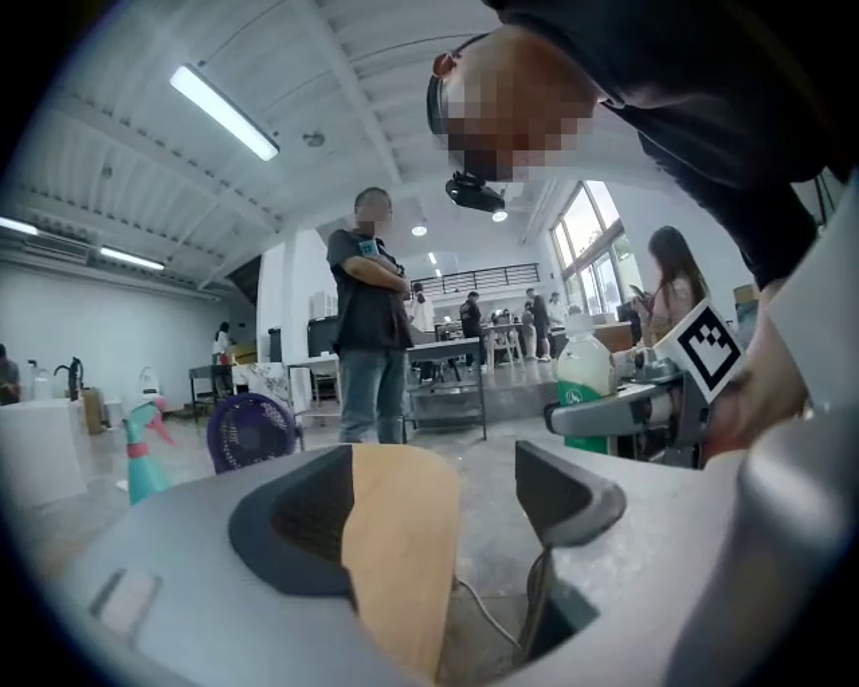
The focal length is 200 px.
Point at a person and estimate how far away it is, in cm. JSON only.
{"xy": [369, 324], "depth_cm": 79.4}
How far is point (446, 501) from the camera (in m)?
0.262
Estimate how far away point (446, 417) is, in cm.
160.1
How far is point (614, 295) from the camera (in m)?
3.747
